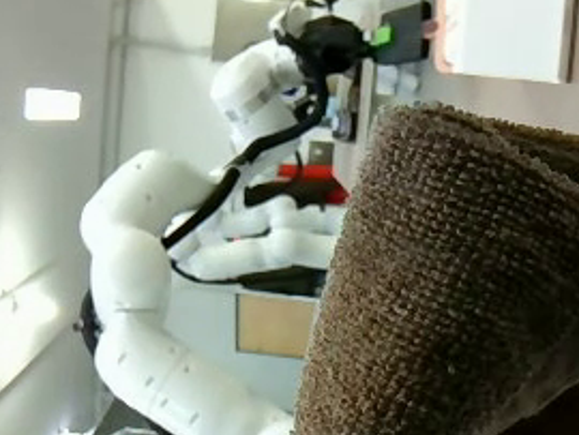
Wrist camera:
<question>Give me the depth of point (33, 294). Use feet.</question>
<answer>From the lens, point (33, 294) is about 15.2 feet away.</answer>
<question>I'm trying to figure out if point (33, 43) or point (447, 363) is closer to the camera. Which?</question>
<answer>Looking at point (33, 43) and point (447, 363), what sits nearer the lens is point (447, 363).</answer>
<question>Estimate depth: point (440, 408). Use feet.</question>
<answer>The camera sees point (440, 408) at a depth of 0.4 feet.</answer>
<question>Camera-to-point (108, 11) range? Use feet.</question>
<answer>Point (108, 11) appears at a camera distance of 19.2 feet.</answer>
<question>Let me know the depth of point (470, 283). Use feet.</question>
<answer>Point (470, 283) is at a depth of 0.4 feet.</answer>
